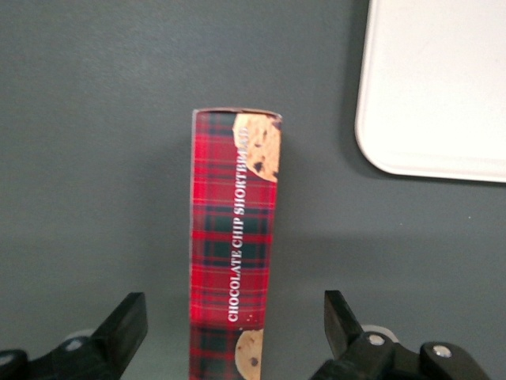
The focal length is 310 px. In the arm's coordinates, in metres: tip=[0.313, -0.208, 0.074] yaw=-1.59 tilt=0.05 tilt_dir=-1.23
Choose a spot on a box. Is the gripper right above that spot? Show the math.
Box: pixel (235, 246)
Spot straight below the gripper: (232, 292)
Error right in the image ≈ 0.002 m
Error up in the image ≈ 0.030 m
Image right, in the arm's axes = (cos(yaw), sin(yaw)) = (cos(-1.59), sin(-1.59)) = (-0.019, -1.000)
Image up, in the arm's axes = (-sin(yaw), cos(yaw)) = (1.000, -0.019)
Move = error right × image right + error up × image up = 0.002 × (-0.019, -1.000) + 0.030 × (1.000, -0.019) = (0.030, -0.003) m
Target = tip + move = (0.313, -0.208) + (0.030, -0.003) = (0.343, -0.211) m
Length of the move = √(0.030² + (-0.003)²) = 0.030 m
Lined up (within 0.02 m)? 0.030 ≥ 0.02, so no
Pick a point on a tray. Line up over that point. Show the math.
Tray: pixel (443, 88)
Spot straight below the gripper: (232, 292)
Error right in the image ≈ 0.155 m
Error up in the image ≈ 0.117 m
Image right, in the arm's axes = (cos(yaw), sin(yaw)) = (cos(-1.59), sin(-1.59)) = (-0.019, -1.000)
Image up, in the arm's axes = (-sin(yaw), cos(yaw)) = (1.000, -0.019)
Move = error right × image right + error up × image up = 0.155 × (-0.019, -1.000) + 0.117 × (1.000, -0.019) = (0.114, -0.157) m
Target = tip + move = (0.313, -0.208) + (0.114, -0.157) = (0.427, -0.365) m
Length of the move = √(0.114² + (-0.157)²) = 0.194 m
Lined up already (within 0.02 m)? 0.194 ≥ 0.02, so no
